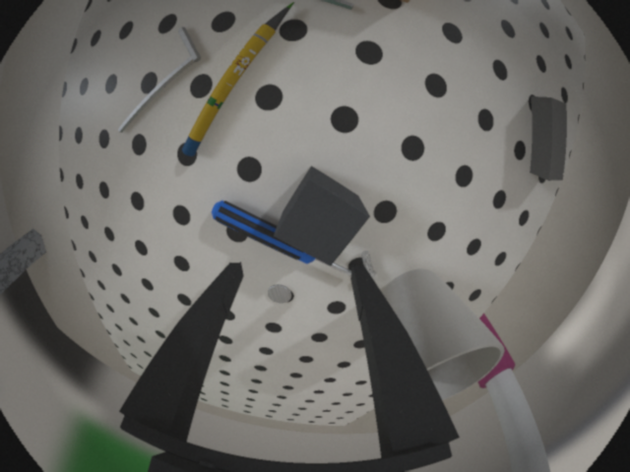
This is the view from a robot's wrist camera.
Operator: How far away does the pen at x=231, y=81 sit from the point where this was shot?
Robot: ~9.8 centimeters
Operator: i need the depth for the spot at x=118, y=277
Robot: ~18.0 centimeters
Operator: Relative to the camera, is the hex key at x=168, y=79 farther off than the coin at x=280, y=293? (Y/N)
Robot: N
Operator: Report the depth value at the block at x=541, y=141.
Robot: ~9.9 centimeters
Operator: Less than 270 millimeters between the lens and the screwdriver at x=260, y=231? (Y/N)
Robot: Y
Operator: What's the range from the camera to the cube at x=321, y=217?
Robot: ~10.8 centimeters
